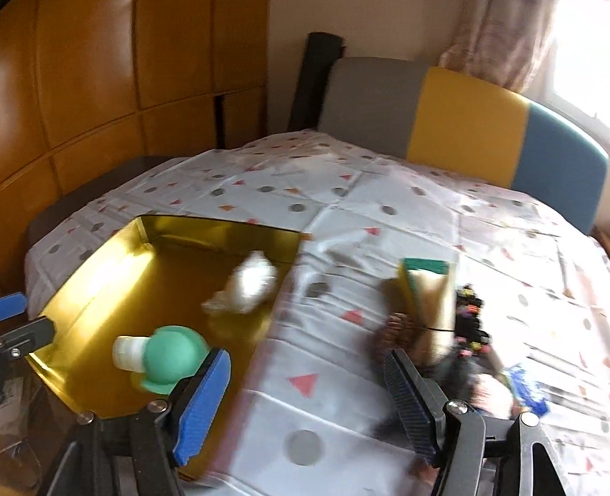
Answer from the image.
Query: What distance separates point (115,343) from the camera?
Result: 19.9cm
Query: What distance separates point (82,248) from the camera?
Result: 38.3cm
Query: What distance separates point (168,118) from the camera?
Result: 93.2cm
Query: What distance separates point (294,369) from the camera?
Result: 23.1cm
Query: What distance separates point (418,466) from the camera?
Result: 15.6cm
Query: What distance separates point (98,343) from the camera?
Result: 23.2cm
